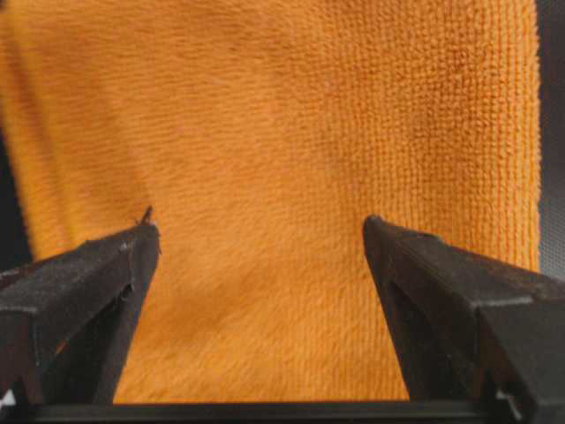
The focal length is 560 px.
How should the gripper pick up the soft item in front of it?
Pinch a fold or edge gently
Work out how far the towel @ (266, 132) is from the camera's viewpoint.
It's roughly 19.5 cm from the lens.
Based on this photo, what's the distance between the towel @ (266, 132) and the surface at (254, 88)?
It comes to 1.6 cm.
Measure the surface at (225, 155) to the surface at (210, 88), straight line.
approx 2.3 cm
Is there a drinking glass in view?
No, there is no drinking glass in view.
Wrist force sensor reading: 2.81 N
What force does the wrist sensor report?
2.81 N
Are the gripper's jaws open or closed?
Open
